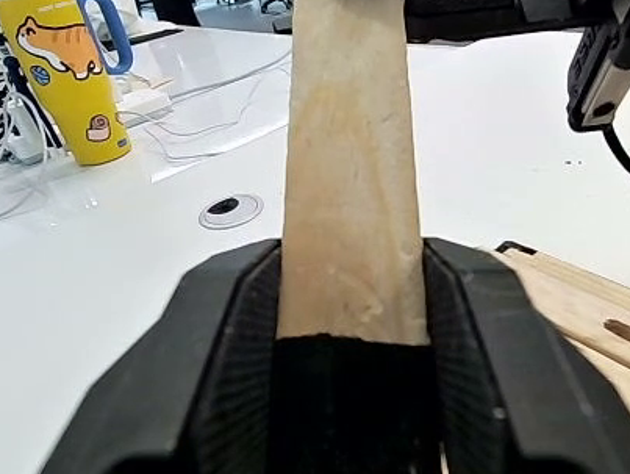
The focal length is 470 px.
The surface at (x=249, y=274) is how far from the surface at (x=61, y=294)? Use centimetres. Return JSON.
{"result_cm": 35}

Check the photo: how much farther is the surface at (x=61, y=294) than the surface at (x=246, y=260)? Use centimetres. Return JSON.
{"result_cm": 30}

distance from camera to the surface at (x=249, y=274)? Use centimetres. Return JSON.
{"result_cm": 8}

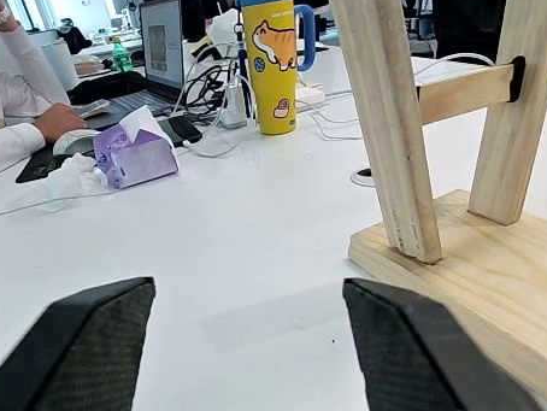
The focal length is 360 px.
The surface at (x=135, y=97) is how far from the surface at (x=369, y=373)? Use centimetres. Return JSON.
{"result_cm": 120}

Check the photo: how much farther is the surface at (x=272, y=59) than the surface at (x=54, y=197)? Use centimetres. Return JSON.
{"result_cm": 12}

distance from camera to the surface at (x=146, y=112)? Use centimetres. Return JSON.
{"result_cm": 61}

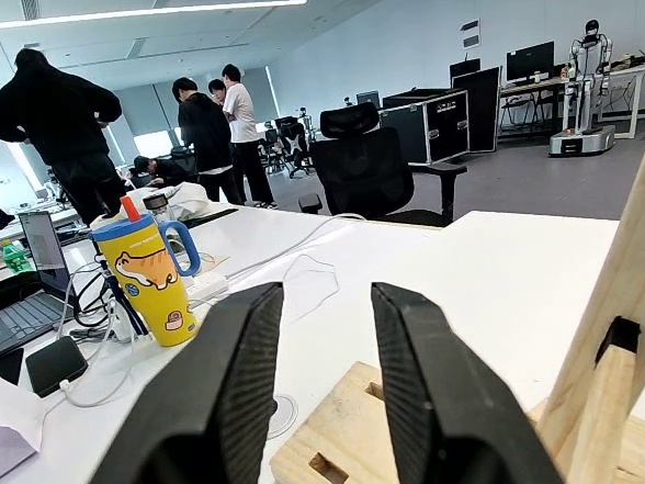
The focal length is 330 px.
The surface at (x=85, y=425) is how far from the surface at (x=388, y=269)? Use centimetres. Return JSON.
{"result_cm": 50}

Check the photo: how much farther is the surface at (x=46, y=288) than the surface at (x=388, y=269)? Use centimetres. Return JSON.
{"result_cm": 33}

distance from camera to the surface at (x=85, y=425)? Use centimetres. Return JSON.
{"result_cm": 41}

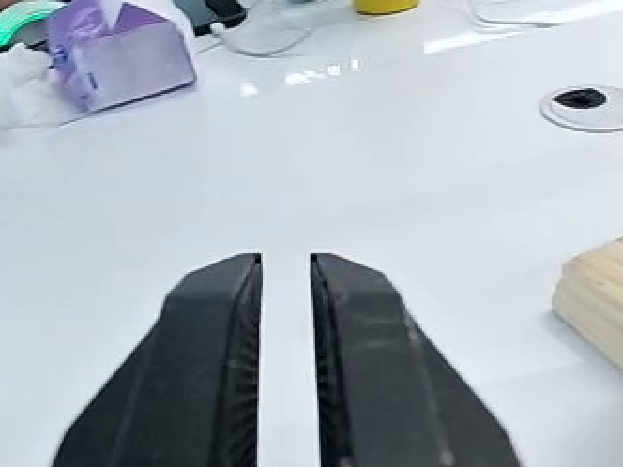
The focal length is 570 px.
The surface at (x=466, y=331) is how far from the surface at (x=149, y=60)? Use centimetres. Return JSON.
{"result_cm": 35}

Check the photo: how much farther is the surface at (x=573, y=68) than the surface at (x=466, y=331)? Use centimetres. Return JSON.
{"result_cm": 17}

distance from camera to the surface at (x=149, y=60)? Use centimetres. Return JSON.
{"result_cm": 46}

